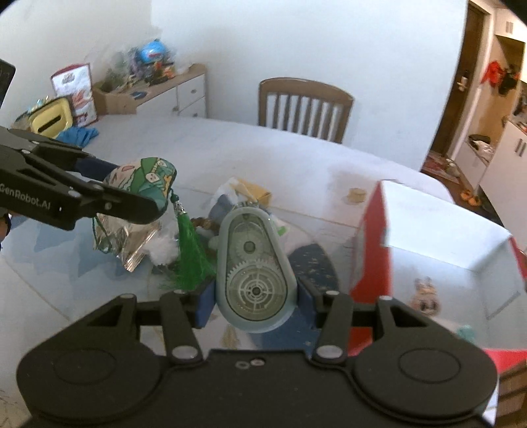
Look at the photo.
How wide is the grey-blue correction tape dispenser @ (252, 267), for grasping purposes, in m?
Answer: approx. 0.042 m
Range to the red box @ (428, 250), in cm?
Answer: approx. 33.0 cm
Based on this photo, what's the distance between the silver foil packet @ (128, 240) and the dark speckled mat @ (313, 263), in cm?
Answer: approx. 25.1 cm
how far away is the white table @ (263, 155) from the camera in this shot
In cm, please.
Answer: approx. 51.8 cm
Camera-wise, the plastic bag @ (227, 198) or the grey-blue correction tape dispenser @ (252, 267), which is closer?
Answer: the grey-blue correction tape dispenser
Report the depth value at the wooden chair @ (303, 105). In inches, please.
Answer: approx. 44.3 in
